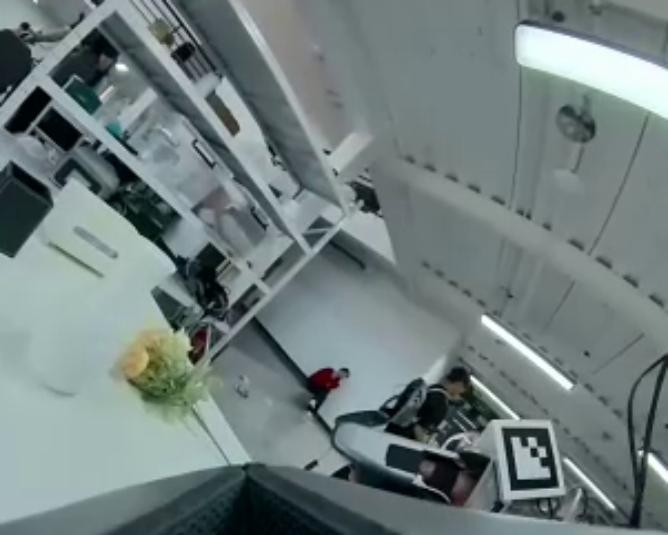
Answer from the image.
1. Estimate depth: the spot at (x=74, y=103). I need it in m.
0.97 m
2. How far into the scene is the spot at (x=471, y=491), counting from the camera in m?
0.23 m
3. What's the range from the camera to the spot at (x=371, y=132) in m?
2.94 m
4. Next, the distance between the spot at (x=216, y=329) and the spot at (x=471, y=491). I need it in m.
2.26 m
